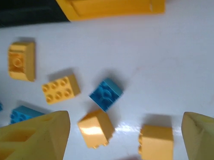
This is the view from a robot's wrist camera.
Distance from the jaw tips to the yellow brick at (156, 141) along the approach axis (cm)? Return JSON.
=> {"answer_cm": 6.8}
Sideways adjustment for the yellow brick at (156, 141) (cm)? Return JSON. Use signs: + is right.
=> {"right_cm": 3.7}
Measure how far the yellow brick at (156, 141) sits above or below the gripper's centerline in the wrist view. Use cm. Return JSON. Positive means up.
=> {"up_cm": -10.9}
